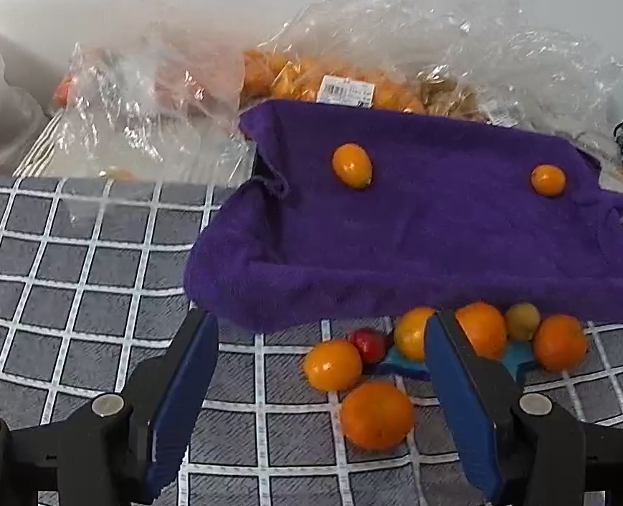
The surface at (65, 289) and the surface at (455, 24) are 0.48 m apart.
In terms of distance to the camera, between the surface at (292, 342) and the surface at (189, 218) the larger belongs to the surface at (189, 218).
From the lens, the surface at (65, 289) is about 0.27 m away.
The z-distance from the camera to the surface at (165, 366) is 0.09 m.
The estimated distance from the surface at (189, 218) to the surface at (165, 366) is 0.25 m.
